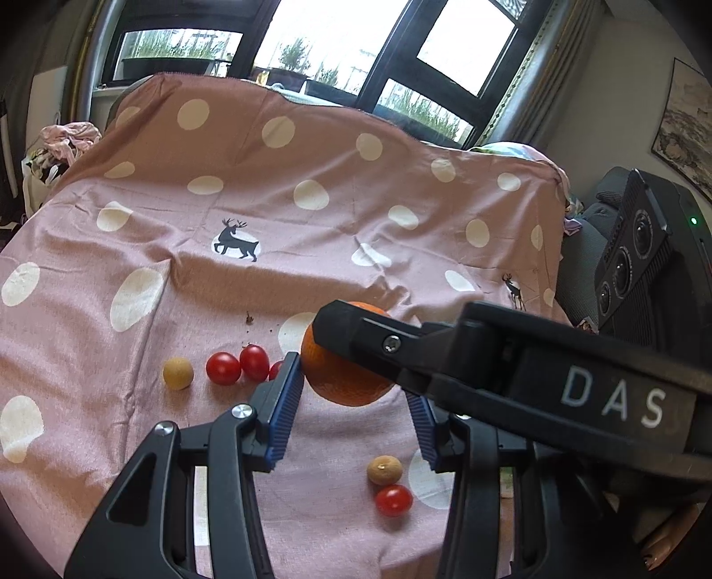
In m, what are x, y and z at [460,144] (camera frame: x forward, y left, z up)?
(1.342, -0.601, 0.848)

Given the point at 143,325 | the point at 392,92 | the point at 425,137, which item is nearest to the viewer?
the point at 143,325

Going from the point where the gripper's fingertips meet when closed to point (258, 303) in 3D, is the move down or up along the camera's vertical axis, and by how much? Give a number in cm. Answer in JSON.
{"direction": "up", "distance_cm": 2.2}

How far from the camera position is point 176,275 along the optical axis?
232 millimetres

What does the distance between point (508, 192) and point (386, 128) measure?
0.352m

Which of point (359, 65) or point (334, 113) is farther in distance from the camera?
point (359, 65)

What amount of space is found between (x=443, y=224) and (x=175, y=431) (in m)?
0.613

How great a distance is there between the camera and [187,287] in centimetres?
23.9

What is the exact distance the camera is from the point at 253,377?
20.2cm

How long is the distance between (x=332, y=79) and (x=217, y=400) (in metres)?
1.311

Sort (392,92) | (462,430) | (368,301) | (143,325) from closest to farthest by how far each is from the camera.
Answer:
(462,430), (143,325), (368,301), (392,92)

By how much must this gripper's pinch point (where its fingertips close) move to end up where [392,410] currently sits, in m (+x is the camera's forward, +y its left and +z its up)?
(0.101, -0.033, -0.074)

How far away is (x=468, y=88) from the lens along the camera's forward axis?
1.056 metres

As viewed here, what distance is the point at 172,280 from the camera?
0.743 feet

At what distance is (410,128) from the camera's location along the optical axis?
1225 mm

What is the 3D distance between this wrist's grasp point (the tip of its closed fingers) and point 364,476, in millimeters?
122

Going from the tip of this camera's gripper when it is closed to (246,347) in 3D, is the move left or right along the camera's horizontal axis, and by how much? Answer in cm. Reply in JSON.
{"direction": "left", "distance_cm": 9.2}

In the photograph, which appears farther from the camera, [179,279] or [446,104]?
[446,104]

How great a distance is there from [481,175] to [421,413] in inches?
27.88

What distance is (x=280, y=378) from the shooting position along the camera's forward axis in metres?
0.096

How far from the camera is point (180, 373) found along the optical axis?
0.170m

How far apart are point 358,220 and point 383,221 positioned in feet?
0.190

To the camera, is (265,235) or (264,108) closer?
(265,235)

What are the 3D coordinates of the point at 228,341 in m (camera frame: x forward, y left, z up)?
(0.231, 0.119, -0.047)

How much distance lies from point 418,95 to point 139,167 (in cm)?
125.1

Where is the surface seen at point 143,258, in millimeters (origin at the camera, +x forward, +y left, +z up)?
(223, 225, 34)

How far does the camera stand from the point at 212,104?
15.42 inches
